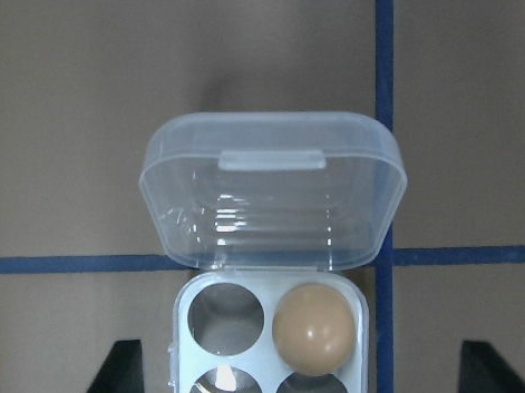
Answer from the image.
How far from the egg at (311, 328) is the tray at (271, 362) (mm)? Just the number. 43
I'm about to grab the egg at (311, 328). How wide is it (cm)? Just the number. 4.0
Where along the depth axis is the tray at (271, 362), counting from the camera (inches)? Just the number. 10.8
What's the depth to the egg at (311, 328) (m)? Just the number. 0.245
